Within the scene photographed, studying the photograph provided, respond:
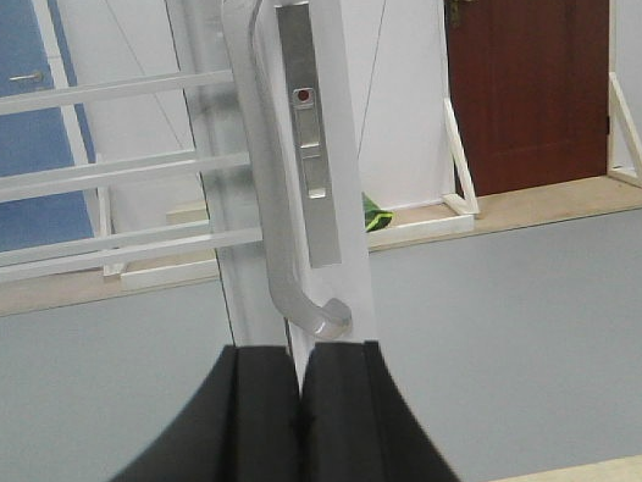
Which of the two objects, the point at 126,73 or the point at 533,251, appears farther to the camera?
the point at 533,251

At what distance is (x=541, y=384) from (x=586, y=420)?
174 millimetres

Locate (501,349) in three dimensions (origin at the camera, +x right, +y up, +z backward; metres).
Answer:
(0.545, -0.329, -1.865)

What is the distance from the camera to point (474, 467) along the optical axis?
4.600 ft

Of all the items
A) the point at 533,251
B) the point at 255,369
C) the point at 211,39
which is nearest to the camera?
the point at 255,369

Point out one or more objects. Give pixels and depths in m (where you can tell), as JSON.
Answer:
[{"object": "transparent door", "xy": [343, 148]}, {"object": "slim metal lock plate", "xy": [309, 126], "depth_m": 0.474}]

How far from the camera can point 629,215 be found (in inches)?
109.06

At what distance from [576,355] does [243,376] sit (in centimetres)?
186.5

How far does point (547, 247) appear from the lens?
256.8 cm

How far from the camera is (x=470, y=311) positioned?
6.966 feet

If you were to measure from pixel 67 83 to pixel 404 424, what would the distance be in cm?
51.9

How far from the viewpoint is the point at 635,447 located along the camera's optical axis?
4.602 feet

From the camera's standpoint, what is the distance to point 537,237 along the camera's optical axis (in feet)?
8.832

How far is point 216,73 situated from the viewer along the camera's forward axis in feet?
1.508

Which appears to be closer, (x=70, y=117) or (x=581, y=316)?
(x=70, y=117)

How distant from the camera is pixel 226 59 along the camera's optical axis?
45.7 centimetres

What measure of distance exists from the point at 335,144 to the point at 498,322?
168.8cm

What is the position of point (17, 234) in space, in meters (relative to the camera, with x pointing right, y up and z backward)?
(-0.268, 0.005, -0.530)
